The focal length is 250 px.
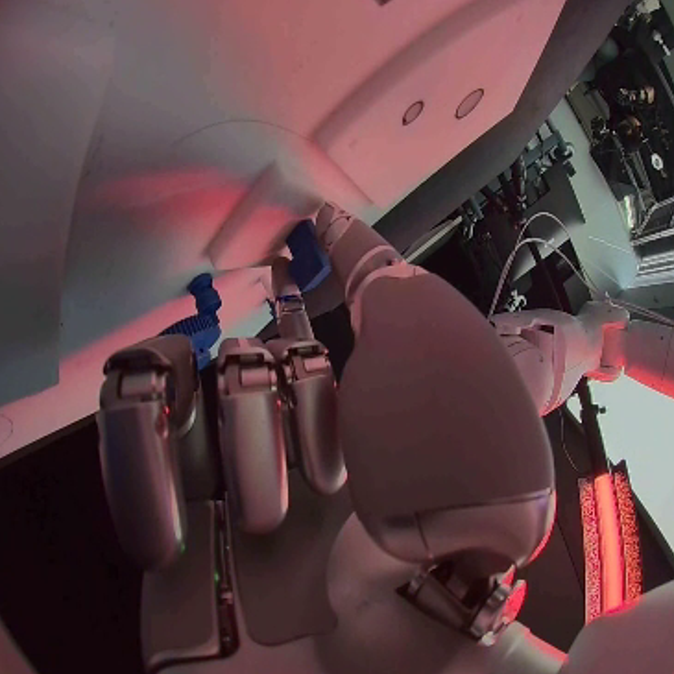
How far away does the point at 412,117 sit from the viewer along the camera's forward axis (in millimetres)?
93

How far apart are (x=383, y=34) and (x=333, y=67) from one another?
0.063 feet

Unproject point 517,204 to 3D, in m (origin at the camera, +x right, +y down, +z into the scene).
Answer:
(0.515, -0.297, 0.550)

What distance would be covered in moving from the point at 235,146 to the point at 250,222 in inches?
1.21

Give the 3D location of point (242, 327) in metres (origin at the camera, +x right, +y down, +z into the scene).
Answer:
(-0.099, -0.007, 0.251)

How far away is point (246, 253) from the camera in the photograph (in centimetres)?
11.6

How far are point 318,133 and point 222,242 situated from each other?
2.17 inches

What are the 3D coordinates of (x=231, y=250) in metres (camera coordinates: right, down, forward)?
(-0.048, -0.031, 0.104)

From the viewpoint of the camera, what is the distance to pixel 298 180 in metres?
0.095

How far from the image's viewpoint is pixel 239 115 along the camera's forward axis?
58 millimetres

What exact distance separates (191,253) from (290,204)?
0.159 ft

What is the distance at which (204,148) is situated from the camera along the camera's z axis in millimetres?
60

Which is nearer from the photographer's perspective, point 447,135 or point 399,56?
point 399,56

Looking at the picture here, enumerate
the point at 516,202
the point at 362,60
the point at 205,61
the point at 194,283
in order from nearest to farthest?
the point at 205,61 → the point at 362,60 → the point at 194,283 → the point at 516,202

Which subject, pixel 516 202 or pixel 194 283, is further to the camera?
pixel 516 202

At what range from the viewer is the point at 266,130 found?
0.070m

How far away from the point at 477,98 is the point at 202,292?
0.179 m

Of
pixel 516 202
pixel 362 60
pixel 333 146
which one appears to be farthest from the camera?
pixel 516 202

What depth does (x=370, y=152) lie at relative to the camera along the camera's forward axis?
102 millimetres

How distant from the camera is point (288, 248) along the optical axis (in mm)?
131

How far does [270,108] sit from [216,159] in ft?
0.071

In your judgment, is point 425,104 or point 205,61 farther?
point 425,104

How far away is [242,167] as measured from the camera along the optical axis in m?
0.077
